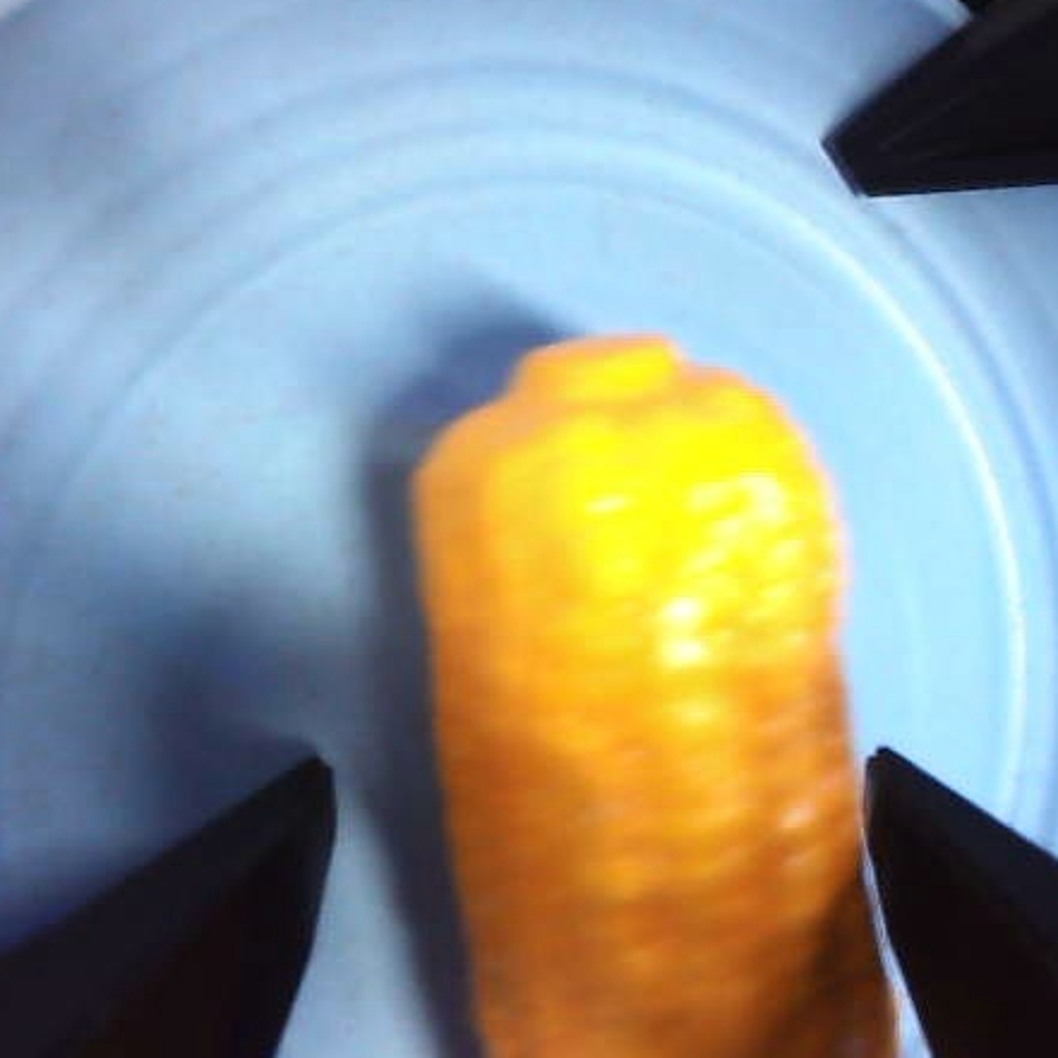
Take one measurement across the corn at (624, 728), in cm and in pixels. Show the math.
Physical size ≈ 4.2 cm
Endpoints: (441, 749), (844, 703)
Size in the image = √((844 − 441)² + (749 − 703)²) = 406 px
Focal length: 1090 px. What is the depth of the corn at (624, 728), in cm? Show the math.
Distance from the camera = focal length × physical size / size in the image = 1090 × 4.2 / 406 = 11.3 cm
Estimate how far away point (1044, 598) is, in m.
0.184
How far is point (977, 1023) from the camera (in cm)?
9.4
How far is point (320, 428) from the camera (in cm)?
13.3
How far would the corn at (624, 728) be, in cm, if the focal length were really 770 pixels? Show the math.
Distance from the camera = focal length × physical size / size in the image = 770 × 4.2 / 406 = 8.0 cm
